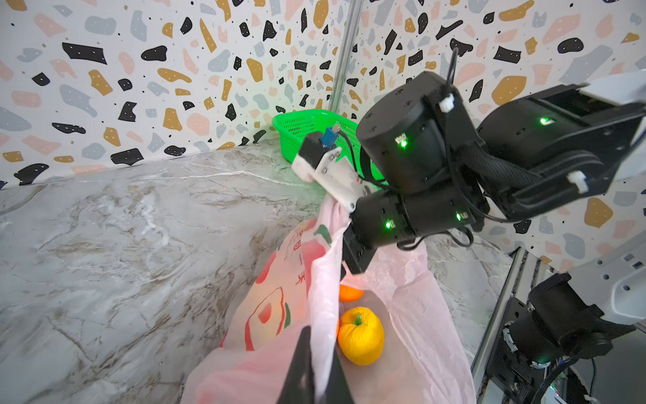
Question: The spot at pixel (105,283) is how far from the camera?
Answer: 12.9 inches

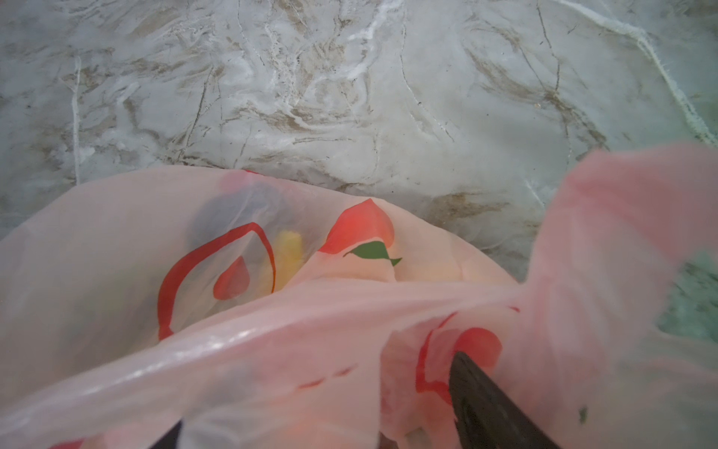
Question: The spot at pixel (429,146) is how far from the camera?
Answer: 8.4 inches

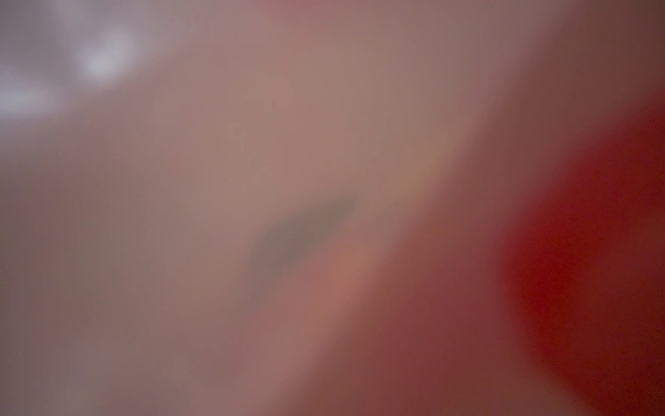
Question: The spot at pixel (493,381) is how far from the camera?
Answer: 1.0 inches

